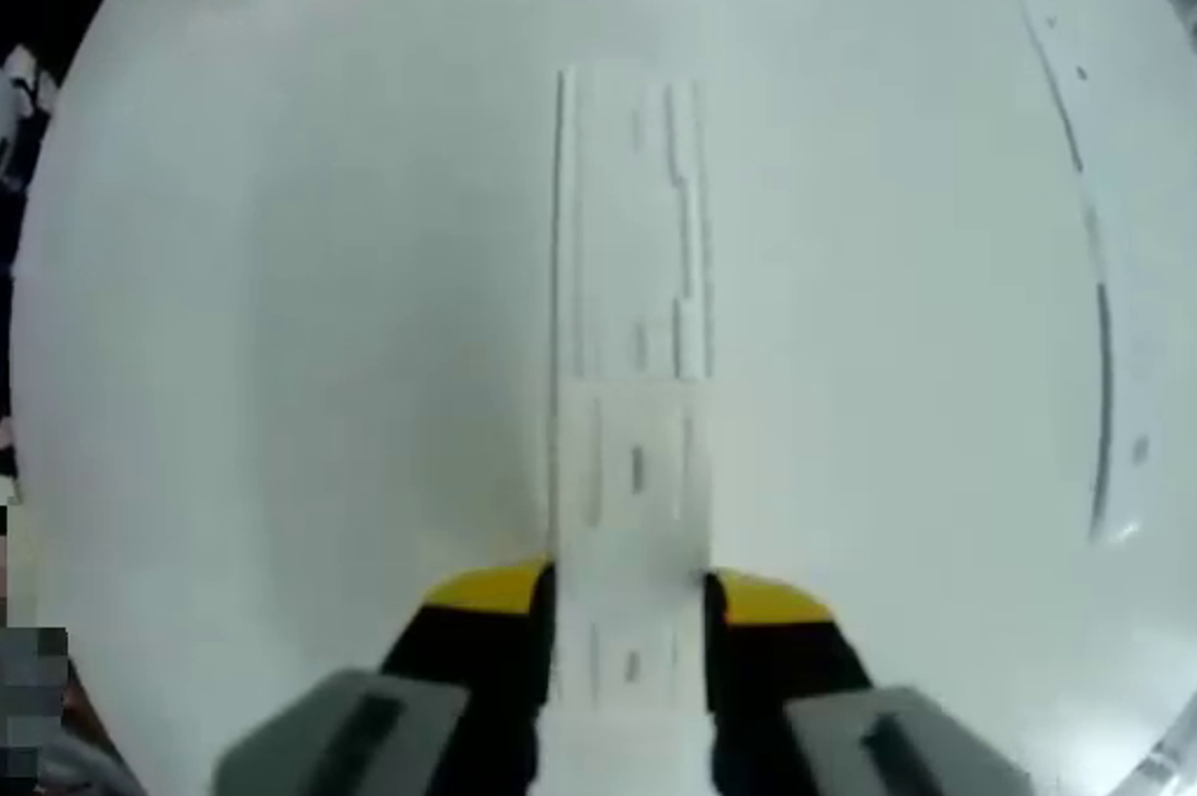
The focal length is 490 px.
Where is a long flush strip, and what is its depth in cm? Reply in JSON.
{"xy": [633, 286], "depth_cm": 12.3}
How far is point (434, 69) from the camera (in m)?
0.123
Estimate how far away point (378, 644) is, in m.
0.112
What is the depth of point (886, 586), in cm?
12.4
